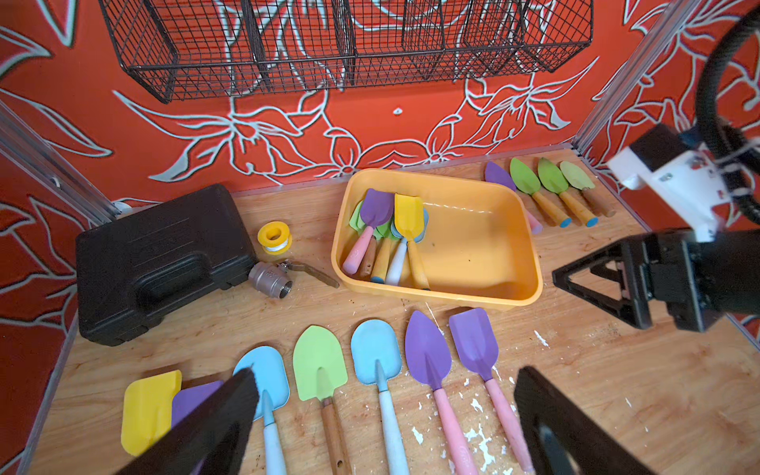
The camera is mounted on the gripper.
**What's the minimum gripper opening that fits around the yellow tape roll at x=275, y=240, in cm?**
Just about 5.6 cm.

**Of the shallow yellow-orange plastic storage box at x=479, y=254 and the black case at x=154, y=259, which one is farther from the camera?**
The shallow yellow-orange plastic storage box is the farther one.

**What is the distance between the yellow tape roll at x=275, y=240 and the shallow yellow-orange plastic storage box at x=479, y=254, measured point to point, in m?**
Close to 0.400 m.

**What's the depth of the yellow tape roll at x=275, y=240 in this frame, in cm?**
I'd say 50.0 cm.

